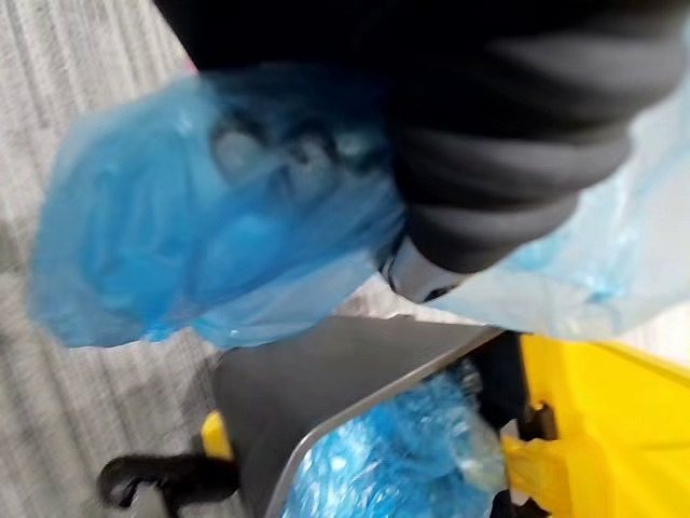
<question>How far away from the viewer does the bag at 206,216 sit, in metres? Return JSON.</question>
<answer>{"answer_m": 0.095}</answer>
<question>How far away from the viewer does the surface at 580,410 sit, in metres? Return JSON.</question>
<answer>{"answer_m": 0.288}</answer>
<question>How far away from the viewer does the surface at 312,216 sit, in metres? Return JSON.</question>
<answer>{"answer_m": 0.088}</answer>
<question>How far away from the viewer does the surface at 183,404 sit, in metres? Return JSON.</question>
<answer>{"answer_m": 0.513}</answer>
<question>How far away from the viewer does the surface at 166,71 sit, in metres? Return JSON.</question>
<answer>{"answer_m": 0.513}</answer>
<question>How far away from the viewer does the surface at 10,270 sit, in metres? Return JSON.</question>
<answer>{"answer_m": 0.414}</answer>
